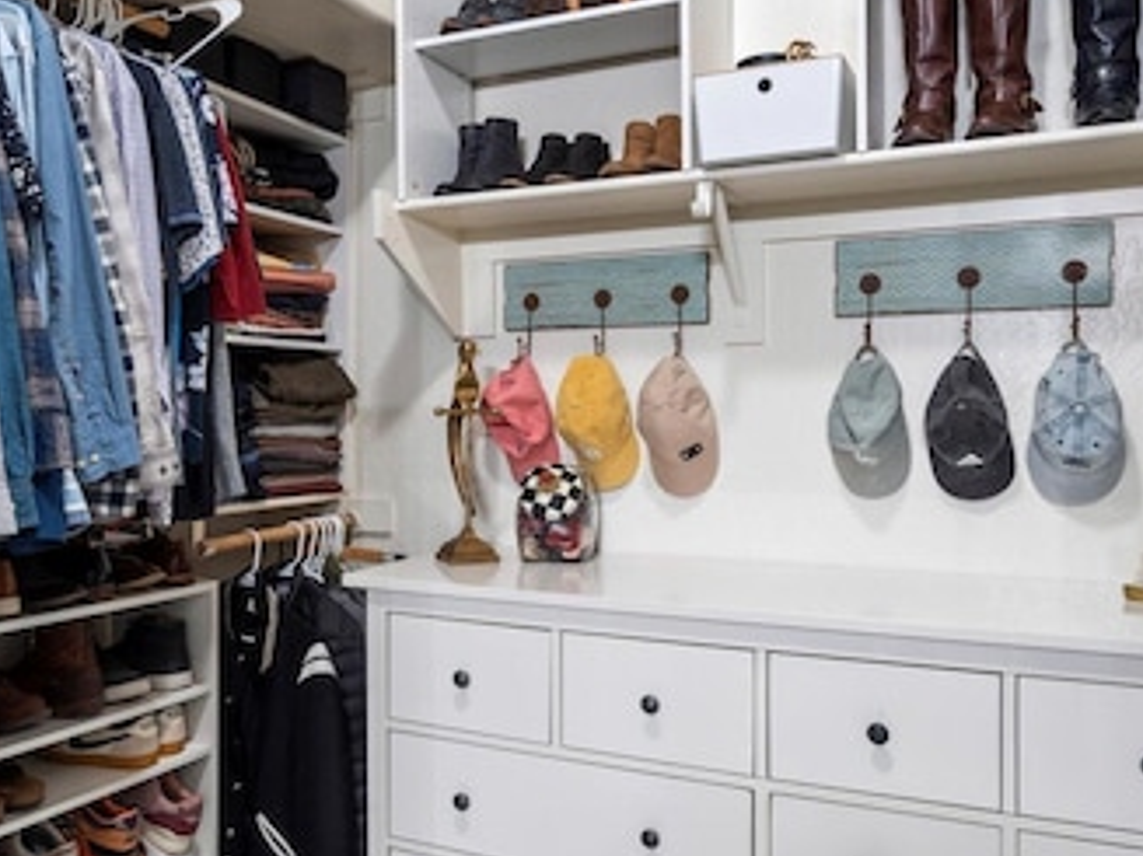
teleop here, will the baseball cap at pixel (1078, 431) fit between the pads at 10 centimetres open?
No.

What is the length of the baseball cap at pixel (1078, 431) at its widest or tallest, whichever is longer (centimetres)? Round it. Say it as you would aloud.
Twenty-eight centimetres.

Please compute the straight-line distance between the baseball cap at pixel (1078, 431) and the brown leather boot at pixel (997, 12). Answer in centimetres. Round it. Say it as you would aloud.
Seventy centimetres.

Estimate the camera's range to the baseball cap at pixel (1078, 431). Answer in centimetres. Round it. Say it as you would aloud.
Two hundred six centimetres.

